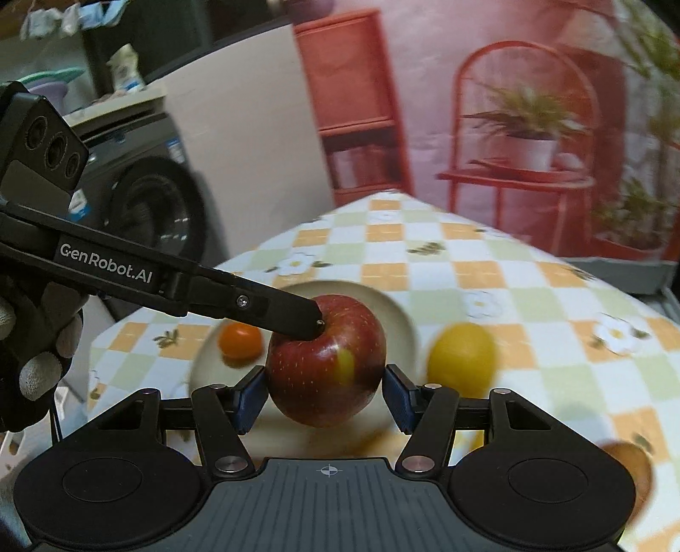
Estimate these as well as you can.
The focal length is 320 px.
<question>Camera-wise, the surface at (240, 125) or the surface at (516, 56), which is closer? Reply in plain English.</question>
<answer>Comparing the surface at (240, 125) and the surface at (516, 56), the smaller distance from the camera belongs to the surface at (516, 56).</answer>
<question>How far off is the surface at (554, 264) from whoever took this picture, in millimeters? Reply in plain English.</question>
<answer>The camera's distance to the surface at (554, 264) comes out to 315 millimetres.</answer>
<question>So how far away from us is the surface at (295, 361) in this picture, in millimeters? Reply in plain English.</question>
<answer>From the lens, the surface at (295, 361) is about 122 millimetres away.</answer>
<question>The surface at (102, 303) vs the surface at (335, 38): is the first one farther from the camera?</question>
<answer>Yes.</answer>
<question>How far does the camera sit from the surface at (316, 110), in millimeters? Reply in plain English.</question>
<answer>Along the camera's viewing axis, the surface at (316, 110) is 674 millimetres out.</answer>
